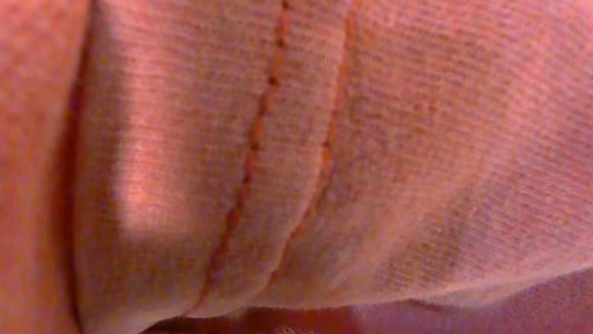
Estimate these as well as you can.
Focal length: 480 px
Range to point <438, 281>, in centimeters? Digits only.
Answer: 7.6
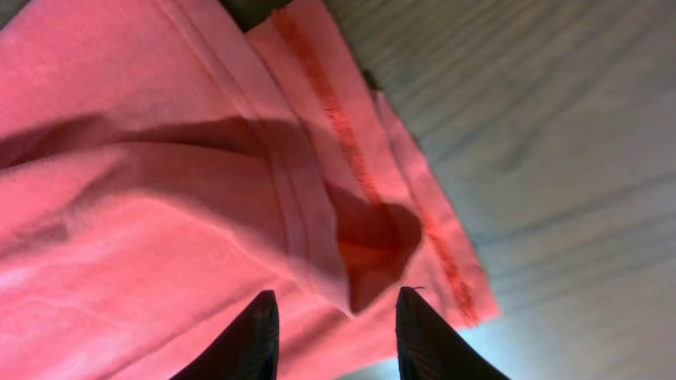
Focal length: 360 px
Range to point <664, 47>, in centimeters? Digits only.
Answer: 14.9
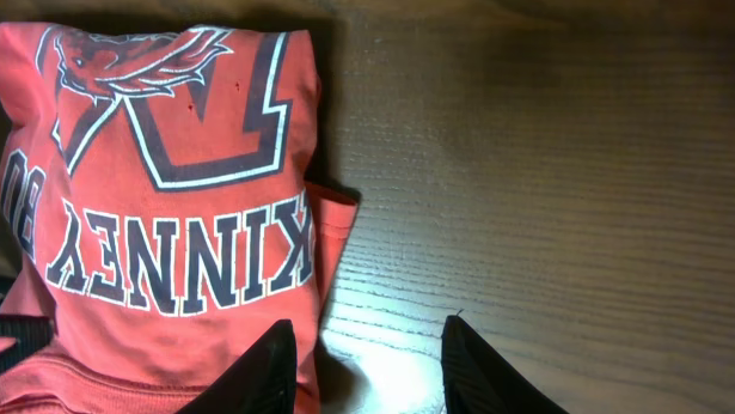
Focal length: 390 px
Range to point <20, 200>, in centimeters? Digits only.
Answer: 20.1
